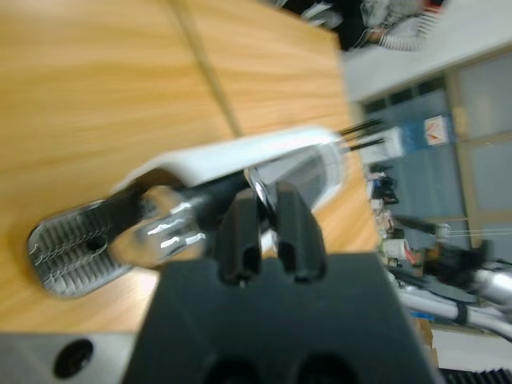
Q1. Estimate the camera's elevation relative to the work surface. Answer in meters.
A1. 0.334 m.

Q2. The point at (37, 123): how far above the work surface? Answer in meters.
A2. 0.000 m.

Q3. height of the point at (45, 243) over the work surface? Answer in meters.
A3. 0.024 m.

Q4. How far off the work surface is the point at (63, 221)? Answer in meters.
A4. 0.025 m.

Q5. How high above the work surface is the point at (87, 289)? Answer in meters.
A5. 0.024 m.

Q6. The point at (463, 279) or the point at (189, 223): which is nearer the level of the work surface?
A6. The point at (189, 223).

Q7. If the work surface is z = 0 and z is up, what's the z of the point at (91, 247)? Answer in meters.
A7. 0.025 m.

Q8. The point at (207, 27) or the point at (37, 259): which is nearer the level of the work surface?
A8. The point at (207, 27).

